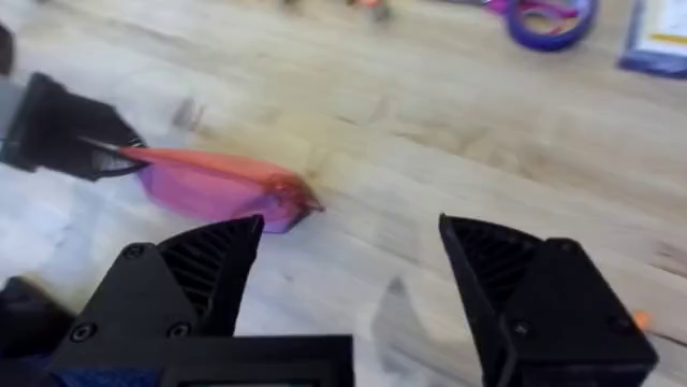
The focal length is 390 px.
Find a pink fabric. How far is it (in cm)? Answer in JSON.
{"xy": [216, 187], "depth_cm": 44.1}
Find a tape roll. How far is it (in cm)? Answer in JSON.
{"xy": [542, 42], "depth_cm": 45.8}
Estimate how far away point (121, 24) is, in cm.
67.3
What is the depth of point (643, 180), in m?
0.40
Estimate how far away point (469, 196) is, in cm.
43.9
